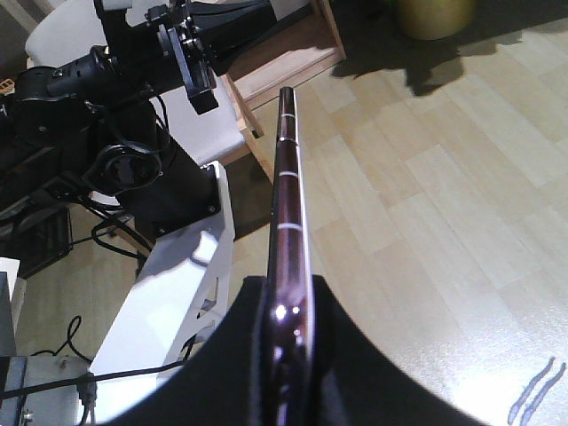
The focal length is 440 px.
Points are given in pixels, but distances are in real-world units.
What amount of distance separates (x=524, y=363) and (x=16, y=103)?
1.113 metres

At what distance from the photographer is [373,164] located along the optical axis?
1.486 metres

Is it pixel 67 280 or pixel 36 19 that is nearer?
pixel 36 19

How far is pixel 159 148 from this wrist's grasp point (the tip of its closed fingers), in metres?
0.336

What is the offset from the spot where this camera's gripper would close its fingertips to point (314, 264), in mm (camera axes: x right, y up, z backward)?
(73, -165, -1234)

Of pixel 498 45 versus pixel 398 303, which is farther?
pixel 498 45

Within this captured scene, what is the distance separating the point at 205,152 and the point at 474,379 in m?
0.864

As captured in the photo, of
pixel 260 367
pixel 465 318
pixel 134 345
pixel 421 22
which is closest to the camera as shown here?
pixel 260 367

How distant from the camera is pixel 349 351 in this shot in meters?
0.081

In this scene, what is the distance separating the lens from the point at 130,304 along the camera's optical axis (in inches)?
19.86

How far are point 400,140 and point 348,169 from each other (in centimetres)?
20.0

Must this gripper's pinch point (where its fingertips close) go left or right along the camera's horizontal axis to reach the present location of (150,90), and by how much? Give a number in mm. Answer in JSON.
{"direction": "left", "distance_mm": 125}

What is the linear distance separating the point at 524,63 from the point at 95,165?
4.970 feet

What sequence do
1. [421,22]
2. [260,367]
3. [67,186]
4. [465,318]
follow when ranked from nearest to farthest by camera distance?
1. [260,367]
2. [67,186]
3. [465,318]
4. [421,22]

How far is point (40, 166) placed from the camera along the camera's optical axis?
0.402 meters

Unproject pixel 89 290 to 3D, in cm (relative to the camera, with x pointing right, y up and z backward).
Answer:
(-75.7, -33.7, -165.8)

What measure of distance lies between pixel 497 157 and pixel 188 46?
120.1 cm

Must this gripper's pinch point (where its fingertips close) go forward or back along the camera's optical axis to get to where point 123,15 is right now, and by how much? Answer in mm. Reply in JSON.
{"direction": "forward", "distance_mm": 234}

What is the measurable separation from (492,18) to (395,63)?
37.6 centimetres

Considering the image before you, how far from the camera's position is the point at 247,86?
186.8 centimetres

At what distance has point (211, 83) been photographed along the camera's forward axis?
1.197 feet

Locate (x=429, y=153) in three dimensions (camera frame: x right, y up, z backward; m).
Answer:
(0.445, 0.151, -1.431)

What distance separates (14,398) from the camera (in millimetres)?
392

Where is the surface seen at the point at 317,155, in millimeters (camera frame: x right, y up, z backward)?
(97, 164, -1602)

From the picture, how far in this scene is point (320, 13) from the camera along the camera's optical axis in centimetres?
190.4

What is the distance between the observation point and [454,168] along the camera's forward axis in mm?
1370
